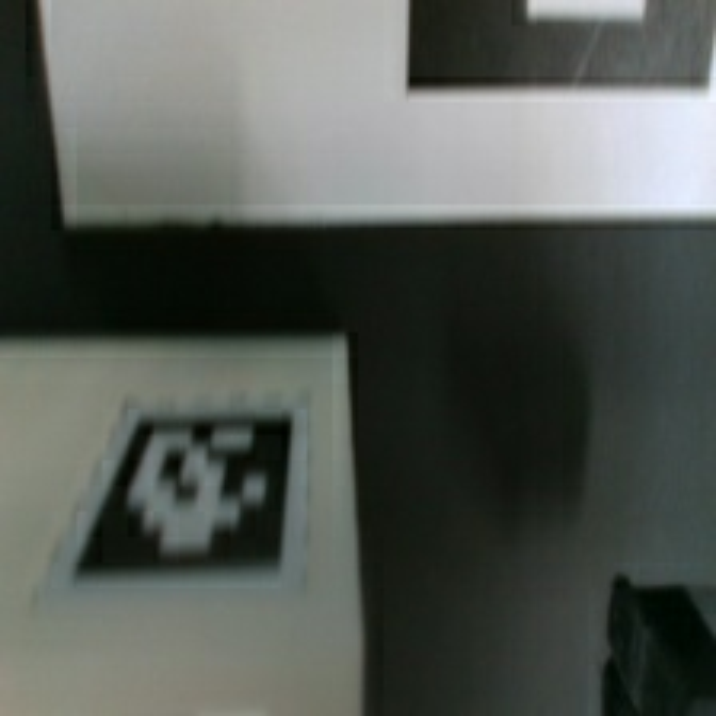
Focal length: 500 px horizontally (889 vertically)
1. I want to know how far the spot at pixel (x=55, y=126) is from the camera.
7.7 cm.
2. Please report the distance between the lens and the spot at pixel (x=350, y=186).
8.1 cm.
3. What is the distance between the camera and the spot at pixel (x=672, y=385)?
9.3 cm.
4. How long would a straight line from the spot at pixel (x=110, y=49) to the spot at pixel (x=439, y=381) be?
6.0 cm.
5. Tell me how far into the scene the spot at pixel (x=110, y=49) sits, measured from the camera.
7.5 cm.
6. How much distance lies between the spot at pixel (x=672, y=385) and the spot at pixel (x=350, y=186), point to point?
6.3 cm.
